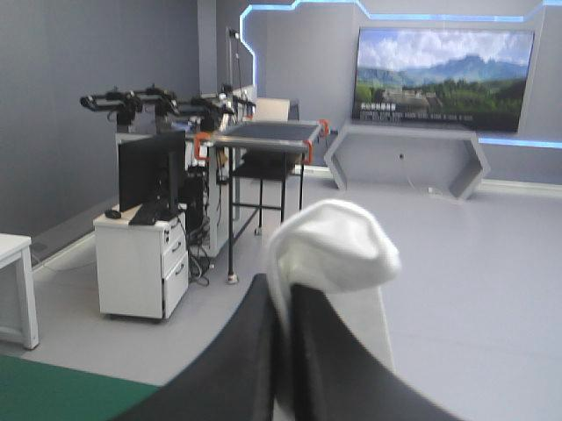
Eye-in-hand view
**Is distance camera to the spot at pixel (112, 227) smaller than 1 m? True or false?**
false

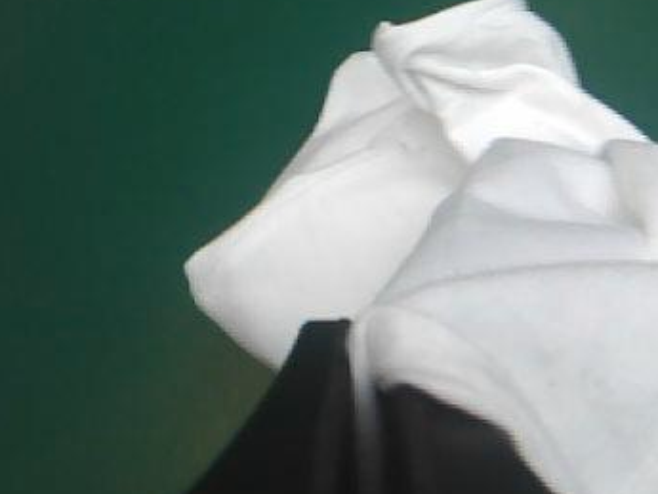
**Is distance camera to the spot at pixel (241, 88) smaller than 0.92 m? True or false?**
true

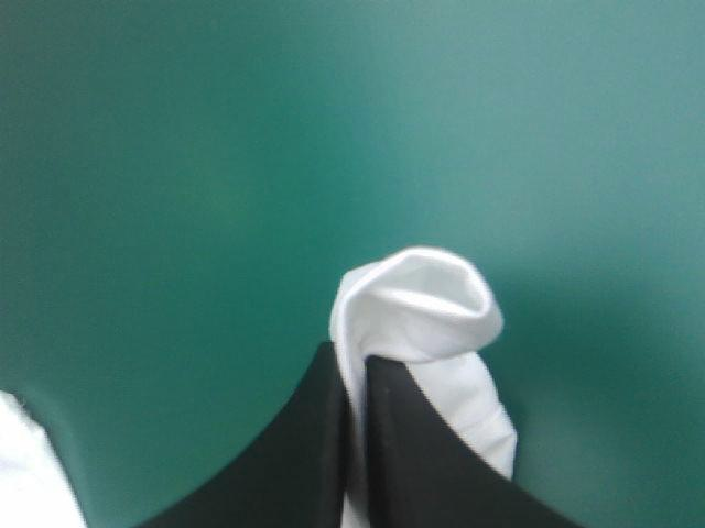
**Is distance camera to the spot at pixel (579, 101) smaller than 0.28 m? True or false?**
true

